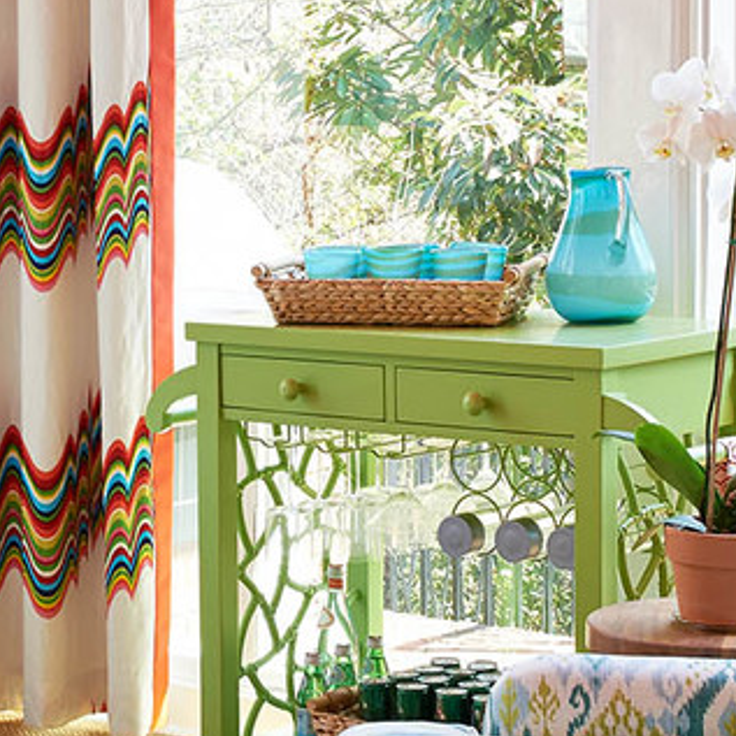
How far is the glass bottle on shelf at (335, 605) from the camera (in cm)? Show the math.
Opposite edges: (338, 539), (337, 689)
True span ~ 24.2 cm
Apparent span = sqrt((338 - 337)**2 + (689 - 539)**2) = 150 px
Focal length ~ 2630 px
Distance = focal length * true span / apparent span = 2630 * 24.2 / 150 = 424.3 cm
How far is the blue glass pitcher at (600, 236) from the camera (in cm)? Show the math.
Opposite edges: (600, 166), (600, 324)
True span ~ 23.8 cm
Apparent span = 324 - 166 = 158 px
Distance = focal length * true span / apparent span = 2630 * 23.8 / 158 = 396.2 cm
